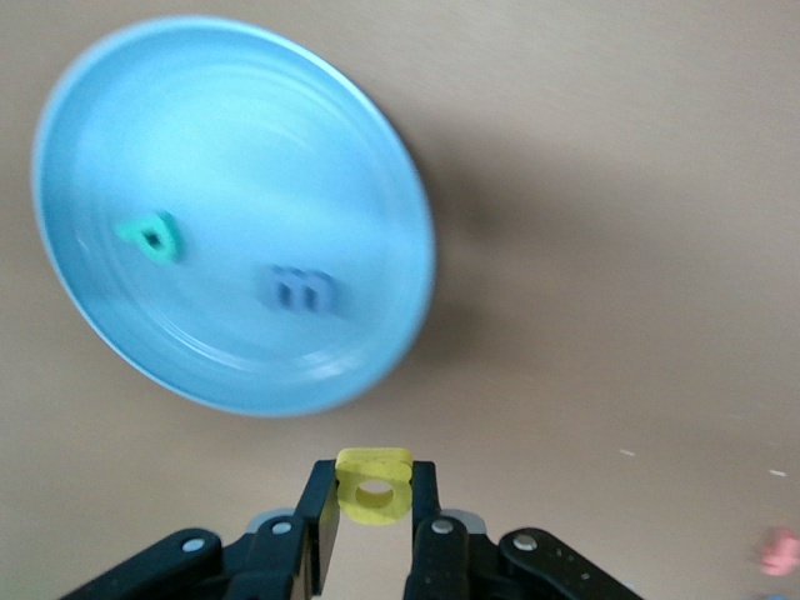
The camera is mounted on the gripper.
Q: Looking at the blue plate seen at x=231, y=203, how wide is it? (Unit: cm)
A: about 19.6 cm
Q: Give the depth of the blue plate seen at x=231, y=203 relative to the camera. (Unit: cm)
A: about 24.7 cm
